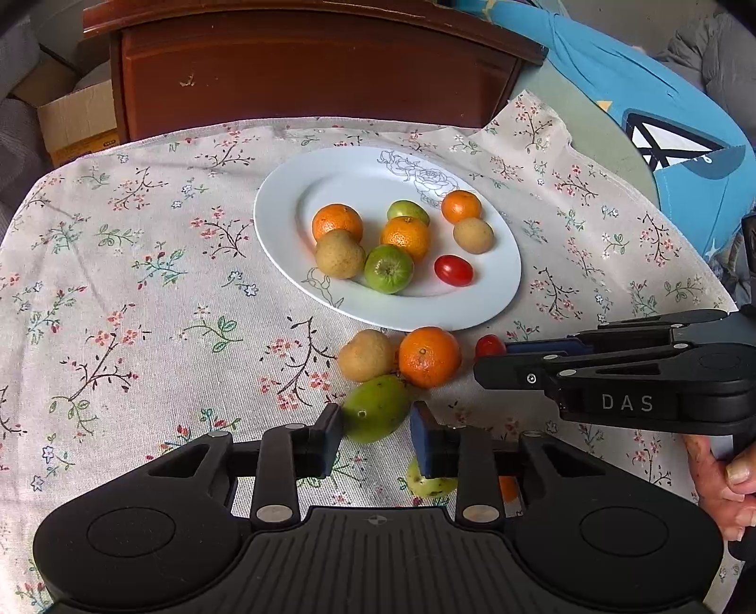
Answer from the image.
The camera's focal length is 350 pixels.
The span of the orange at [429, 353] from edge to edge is 3.3cm.
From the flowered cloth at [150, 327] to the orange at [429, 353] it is 15.6cm.
